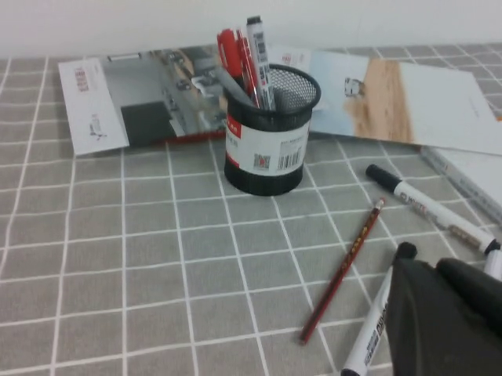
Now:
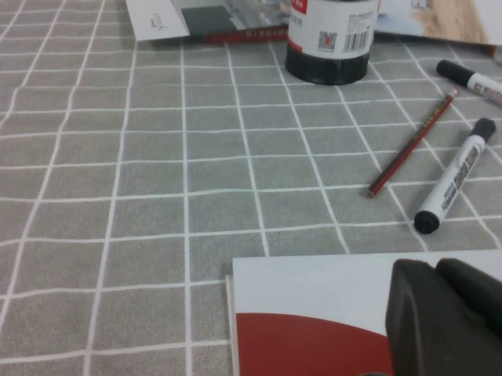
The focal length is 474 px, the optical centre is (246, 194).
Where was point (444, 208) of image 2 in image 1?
[367, 363]
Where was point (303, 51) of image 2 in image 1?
[240, 167]
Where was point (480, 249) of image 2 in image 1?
out of view
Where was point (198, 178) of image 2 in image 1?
[137, 332]
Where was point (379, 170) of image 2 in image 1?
[311, 307]
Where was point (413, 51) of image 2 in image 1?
[346, 149]
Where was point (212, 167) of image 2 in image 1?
[151, 315]
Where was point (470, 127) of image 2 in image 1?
[395, 246]
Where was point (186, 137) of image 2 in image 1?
[125, 276]
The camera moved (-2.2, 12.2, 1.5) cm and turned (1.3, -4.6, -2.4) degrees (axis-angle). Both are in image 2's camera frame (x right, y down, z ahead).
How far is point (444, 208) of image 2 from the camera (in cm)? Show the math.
Same point in image 1: (367, 363)
Lens distortion: small
Corrected for the turn = (367, 363) rotated by (-1.3, 4.6, 2.4) degrees = (402, 385)
Shift in y = 385 − 208 = 177 px
Pixels from centre = 385 − 194 = 191 px
Depth = (focal length × move down − pixels from centre × move ahead) / shift = (474 × 12.2 − 191 × 1.5) / 177 = (5782.8 − 286.5) / 177 = 5496.3 / 177 = 31.1 cm
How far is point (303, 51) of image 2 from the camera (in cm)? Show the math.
Same point in image 1: (240, 167)
Lens distortion: small
Corrected for the turn = (240, 167) rotated by (-1.3, 4.6, 2.4) degrees = (279, 178)
Shift in y = 178 − 51 = 127 px
Pixels from centre = 178 − 194 = -16 px
Depth = (focal length × move down − pixels from centre × move ahead) / shift = (474 × 12.2 − (-16) × 1.5) / 127 = (5782.8 − (-24)) / 127 = 5806.8 / 127 = 45.7 cm
